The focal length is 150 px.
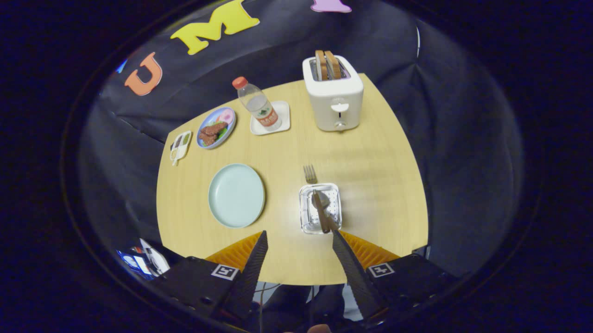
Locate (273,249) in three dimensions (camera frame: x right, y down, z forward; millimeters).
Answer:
(-71, 242, 329)

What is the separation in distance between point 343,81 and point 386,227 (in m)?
0.399

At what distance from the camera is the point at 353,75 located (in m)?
0.252

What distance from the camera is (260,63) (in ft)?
1.535

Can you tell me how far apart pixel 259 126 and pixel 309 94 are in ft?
0.810

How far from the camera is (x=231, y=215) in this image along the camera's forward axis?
15.08 inches

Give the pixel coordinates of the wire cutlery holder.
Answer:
(333,207)

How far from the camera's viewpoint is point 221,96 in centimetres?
61.7

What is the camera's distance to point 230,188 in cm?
41.4

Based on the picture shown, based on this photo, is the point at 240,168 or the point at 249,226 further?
the point at 240,168

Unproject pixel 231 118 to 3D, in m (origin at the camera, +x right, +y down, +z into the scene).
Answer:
(-0.269, -0.227, 0.507)

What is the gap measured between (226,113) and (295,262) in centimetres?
65.0

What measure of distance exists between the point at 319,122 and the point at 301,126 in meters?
0.083

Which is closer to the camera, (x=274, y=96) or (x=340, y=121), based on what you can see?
(x=340, y=121)

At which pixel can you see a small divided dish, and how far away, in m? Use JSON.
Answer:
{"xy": [180, 145], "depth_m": 0.537}

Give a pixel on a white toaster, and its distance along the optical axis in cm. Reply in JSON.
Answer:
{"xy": [334, 95], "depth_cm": 26.4}

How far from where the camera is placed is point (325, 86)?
0.265m

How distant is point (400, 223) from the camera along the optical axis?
288 mm

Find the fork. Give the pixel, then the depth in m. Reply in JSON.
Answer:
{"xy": [310, 175], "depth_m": 0.381}

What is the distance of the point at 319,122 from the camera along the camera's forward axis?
37.0 cm

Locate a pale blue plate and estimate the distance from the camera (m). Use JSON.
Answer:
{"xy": [236, 195], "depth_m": 0.401}

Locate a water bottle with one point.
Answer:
[257,103]

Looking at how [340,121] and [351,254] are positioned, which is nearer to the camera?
[351,254]
